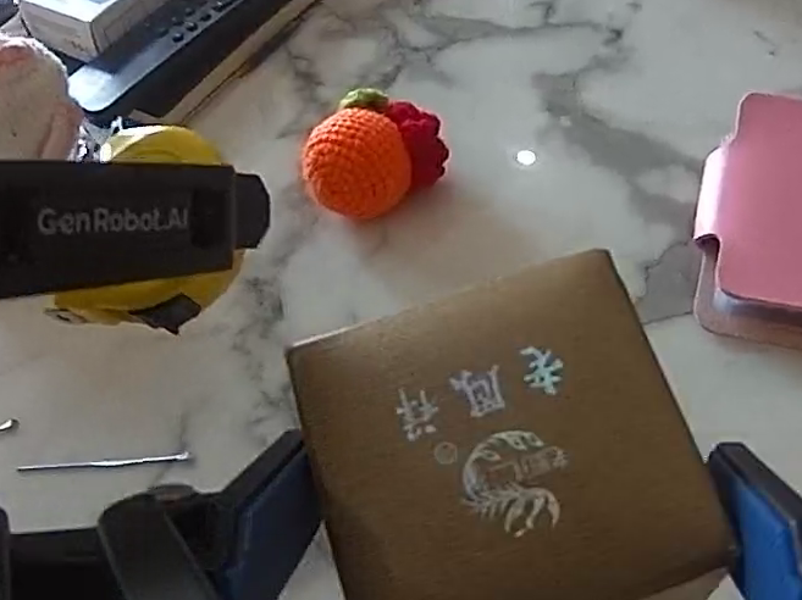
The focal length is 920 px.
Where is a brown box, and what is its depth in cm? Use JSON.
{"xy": [504, 455], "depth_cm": 11.5}
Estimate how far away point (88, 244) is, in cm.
11.4
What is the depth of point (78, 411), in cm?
30.2
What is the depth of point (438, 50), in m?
0.420
